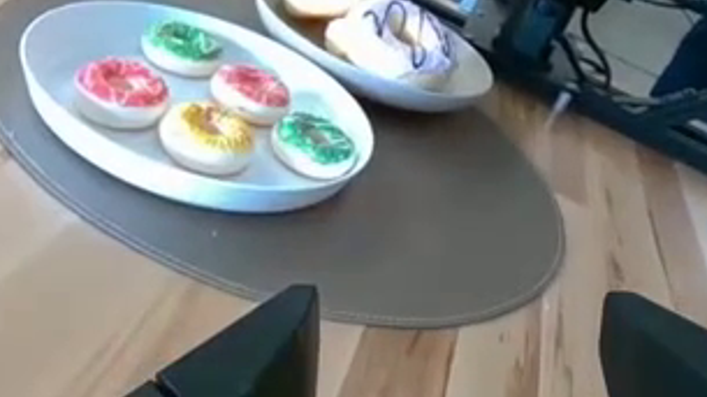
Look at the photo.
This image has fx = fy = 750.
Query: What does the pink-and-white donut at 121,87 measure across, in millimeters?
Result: 46 mm
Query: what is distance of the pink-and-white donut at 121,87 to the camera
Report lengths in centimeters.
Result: 40.0 cm
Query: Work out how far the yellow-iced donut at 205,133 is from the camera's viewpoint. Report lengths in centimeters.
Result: 40.1 cm
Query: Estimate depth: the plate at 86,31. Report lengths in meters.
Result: 0.448 m
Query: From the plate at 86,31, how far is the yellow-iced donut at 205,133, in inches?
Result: 4.6 in
